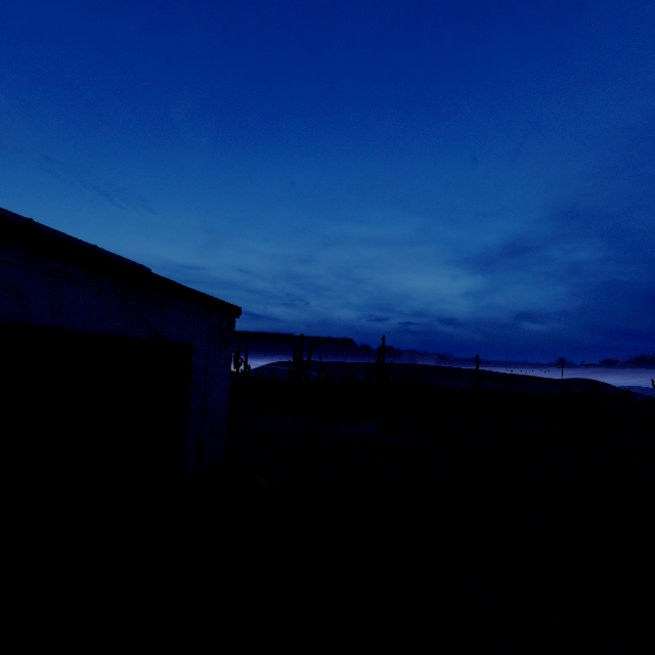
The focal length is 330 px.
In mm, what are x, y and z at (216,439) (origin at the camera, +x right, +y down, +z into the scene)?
(-2365, 2387, 6977)

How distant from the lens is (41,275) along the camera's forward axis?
3.65 meters

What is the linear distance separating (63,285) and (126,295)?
0.88 m

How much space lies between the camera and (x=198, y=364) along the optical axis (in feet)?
20.8

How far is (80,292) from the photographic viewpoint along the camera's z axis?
4.08 m

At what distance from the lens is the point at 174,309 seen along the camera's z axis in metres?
5.66

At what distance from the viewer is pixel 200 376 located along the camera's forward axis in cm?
641

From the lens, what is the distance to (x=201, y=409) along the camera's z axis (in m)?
6.45

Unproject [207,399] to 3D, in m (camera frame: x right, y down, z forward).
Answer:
(-2.44, 1.46, 6.64)

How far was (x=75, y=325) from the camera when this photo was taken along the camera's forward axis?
4.02 meters

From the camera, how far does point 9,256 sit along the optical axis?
336 cm

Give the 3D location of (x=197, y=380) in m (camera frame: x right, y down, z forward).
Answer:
(-2.52, 1.02, 6.32)

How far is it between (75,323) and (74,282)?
500mm

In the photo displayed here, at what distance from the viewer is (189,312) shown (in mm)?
6051

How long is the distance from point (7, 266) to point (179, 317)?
2.60 m
